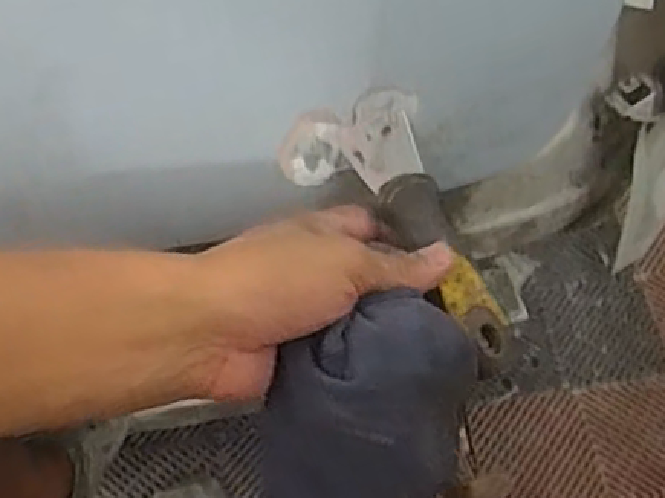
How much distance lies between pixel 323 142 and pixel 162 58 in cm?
9.2

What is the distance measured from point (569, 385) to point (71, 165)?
4.003 ft

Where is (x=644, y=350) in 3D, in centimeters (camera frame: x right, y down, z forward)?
(55.9, 18.2, 150.5)

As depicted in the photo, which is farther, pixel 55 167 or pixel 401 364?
pixel 55 167

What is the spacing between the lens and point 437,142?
0.470m

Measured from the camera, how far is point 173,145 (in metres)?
0.436

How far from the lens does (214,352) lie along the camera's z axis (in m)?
0.352

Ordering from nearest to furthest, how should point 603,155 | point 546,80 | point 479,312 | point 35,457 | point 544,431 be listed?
point 479,312 → point 546,80 → point 35,457 → point 603,155 → point 544,431

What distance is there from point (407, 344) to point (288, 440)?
1072mm

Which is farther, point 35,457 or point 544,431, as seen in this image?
point 544,431

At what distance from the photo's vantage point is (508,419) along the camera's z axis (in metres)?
1.455

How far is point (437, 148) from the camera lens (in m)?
0.473

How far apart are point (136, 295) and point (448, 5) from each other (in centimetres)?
22.5

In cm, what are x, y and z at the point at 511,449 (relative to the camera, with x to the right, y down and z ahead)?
(30.2, 34.0, 142.8)

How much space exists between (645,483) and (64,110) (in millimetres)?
1251

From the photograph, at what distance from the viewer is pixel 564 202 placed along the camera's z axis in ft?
3.024

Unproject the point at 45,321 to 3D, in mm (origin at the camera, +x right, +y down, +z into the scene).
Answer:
(-105, 27, 317)

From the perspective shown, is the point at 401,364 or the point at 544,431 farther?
the point at 544,431

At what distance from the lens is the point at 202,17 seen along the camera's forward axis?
431mm

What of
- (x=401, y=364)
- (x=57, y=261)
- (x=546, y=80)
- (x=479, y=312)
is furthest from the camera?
(x=546, y=80)

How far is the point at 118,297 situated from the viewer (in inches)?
13.07

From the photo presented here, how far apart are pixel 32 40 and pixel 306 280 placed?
18.3 centimetres

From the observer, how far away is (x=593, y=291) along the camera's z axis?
1.566 metres
